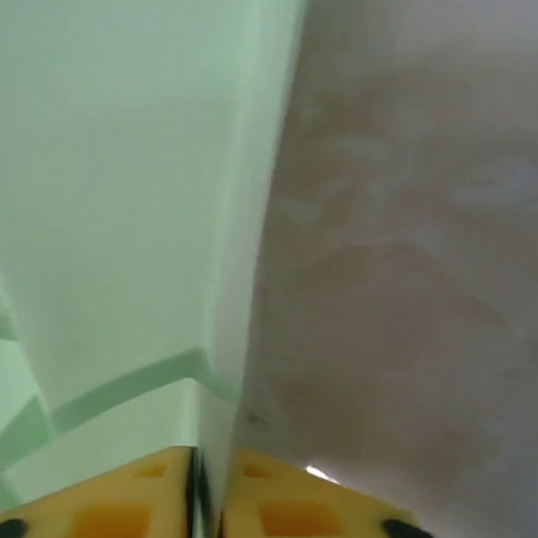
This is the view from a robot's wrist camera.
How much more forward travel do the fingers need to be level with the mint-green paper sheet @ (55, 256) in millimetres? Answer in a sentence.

Counting only the direction the gripper points, the mint-green paper sheet @ (55, 256) is ahead of the jaw tips by 65 mm.

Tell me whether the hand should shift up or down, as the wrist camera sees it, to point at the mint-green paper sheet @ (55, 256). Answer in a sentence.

Judging by the wrist camera, the tool tip reaches alignment with the mint-green paper sheet @ (55, 256) by moving up.

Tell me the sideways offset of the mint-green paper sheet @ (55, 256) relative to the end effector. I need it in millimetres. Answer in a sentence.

Seen from the wrist camera, the mint-green paper sheet @ (55, 256) is offset from the fingertips by 45 mm left.

